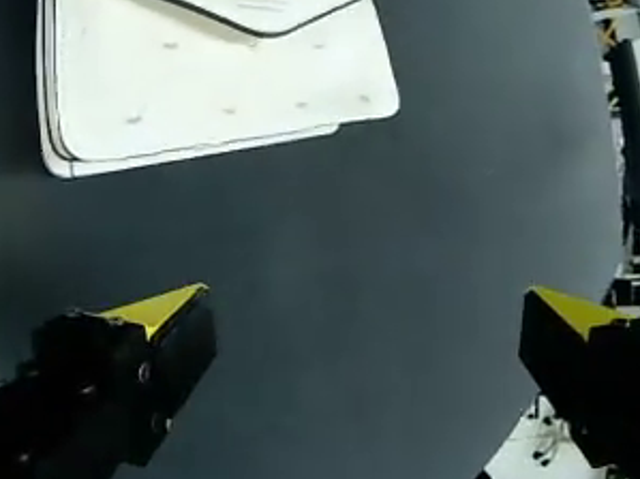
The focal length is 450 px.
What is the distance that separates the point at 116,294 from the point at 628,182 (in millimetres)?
1886

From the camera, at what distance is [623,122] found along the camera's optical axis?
146.7cm

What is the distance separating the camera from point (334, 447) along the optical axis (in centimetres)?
32.3

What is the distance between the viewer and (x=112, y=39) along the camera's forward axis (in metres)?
0.153

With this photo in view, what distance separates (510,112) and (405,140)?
0.742ft

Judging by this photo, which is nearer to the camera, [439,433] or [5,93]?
[5,93]

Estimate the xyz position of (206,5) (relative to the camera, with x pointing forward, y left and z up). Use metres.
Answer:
(0.176, 0.052, 0.100)

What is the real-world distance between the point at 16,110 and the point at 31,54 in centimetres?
2.9

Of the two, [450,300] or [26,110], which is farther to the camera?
[450,300]

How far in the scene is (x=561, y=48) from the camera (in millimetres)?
678

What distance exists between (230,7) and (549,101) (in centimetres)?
58.6

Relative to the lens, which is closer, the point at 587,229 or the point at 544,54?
the point at 544,54

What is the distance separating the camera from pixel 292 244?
295mm

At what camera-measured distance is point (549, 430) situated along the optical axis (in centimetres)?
259.8

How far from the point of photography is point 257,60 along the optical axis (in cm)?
20.2

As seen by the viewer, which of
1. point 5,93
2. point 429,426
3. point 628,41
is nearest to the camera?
point 5,93

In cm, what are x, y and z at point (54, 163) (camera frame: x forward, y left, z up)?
(18.7, 12.6, 2.9)

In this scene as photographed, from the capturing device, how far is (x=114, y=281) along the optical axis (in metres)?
0.218

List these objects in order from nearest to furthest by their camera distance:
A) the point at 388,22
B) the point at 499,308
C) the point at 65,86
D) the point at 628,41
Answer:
the point at 65,86 → the point at 388,22 → the point at 499,308 → the point at 628,41

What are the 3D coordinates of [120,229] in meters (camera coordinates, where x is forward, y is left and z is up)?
(0.220, 0.103, 0.001)

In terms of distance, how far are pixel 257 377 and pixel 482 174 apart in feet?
1.049

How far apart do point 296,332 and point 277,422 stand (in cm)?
6.5

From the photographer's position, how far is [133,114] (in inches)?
6.40
